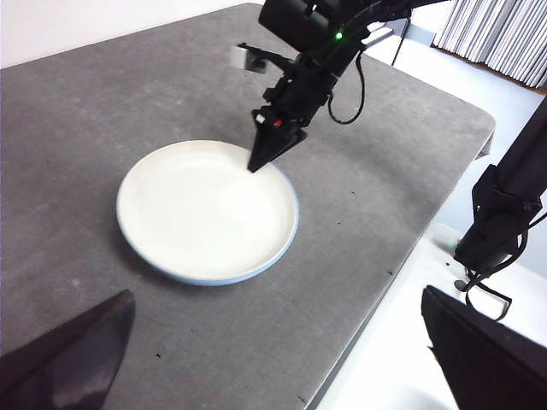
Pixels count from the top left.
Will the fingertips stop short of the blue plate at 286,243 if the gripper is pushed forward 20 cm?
Yes.

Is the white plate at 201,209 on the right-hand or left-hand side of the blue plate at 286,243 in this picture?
Left.

